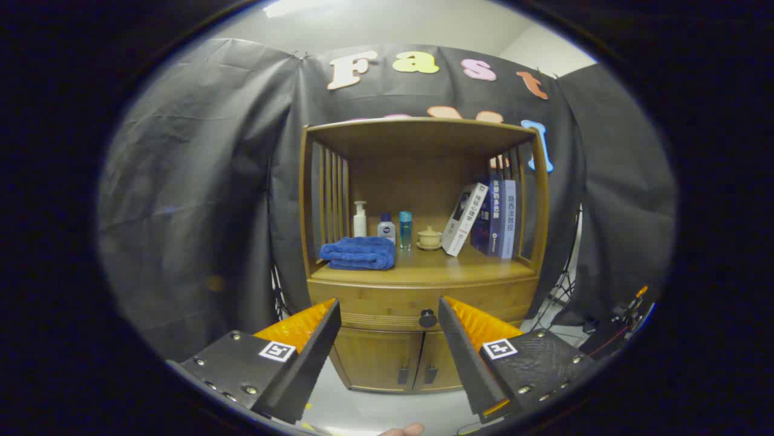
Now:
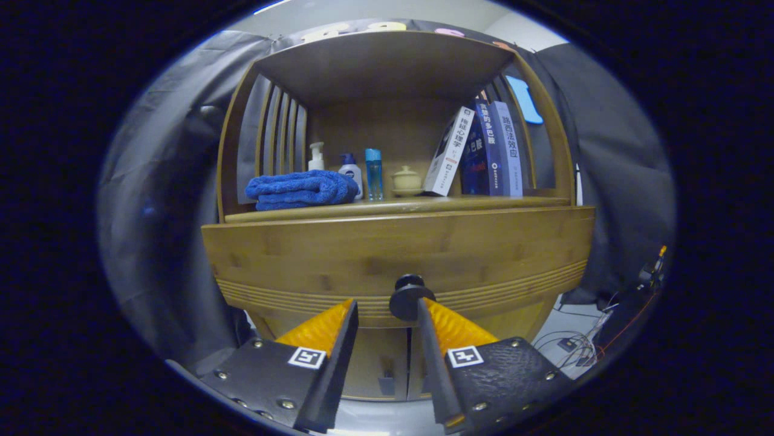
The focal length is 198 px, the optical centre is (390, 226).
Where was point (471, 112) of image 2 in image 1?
[485, 189]
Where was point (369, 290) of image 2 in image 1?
[406, 322]
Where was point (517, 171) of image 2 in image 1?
[510, 241]
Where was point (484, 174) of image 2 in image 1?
[486, 239]
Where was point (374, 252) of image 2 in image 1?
[411, 305]
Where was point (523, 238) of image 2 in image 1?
[494, 299]
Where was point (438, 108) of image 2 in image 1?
[457, 165]
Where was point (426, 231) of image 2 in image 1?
[439, 296]
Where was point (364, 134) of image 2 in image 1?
[397, 190]
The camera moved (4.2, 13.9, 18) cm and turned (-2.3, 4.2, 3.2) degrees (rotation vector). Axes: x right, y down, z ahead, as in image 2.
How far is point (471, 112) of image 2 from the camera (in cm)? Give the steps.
In image 1: (485, 189)
Lens distortion: too large to triangulate
Depth ~ 36.0 cm
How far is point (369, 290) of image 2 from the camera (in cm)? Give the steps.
In image 1: (406, 322)
Lens distortion: too large to triangulate
Depth ~ 21.8 cm
